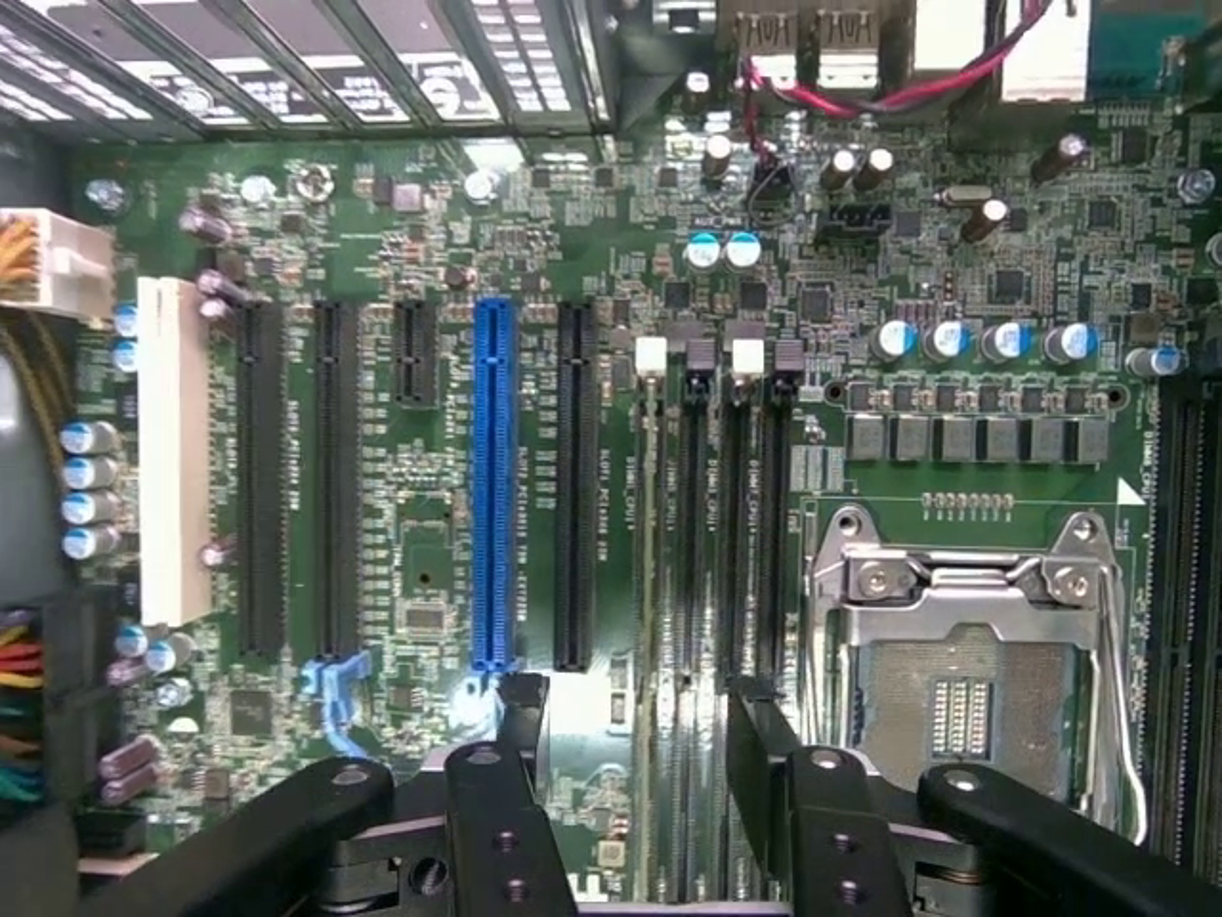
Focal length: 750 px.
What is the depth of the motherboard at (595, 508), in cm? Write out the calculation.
Physical span ≈ 26.5 cm
Opposite edges: (112, 519), (1153, 497)
Span in the image = √((1153 − 112)² + (519 − 497)²) = 1041 px
Depth = focal length × physical span ÷ span in the image = 750 × 26.5 ÷ 1041 = 19.1 cm
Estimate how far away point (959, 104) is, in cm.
16.9
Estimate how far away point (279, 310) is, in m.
0.193
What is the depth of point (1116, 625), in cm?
17.8
